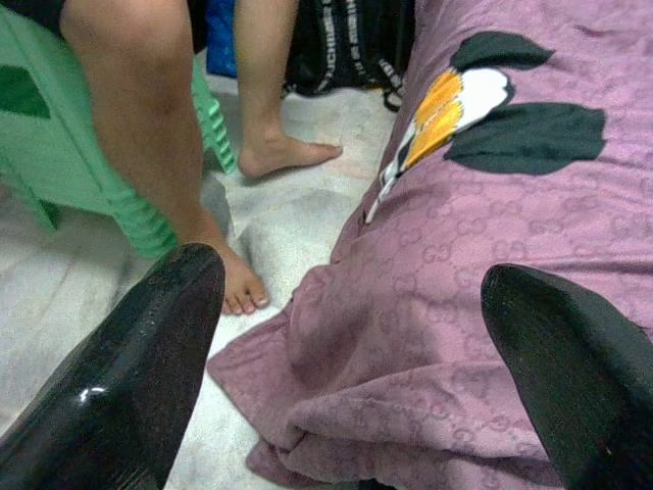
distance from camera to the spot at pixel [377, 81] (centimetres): 115.6
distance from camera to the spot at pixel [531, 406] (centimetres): 8.4
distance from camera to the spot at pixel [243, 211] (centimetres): 87.9
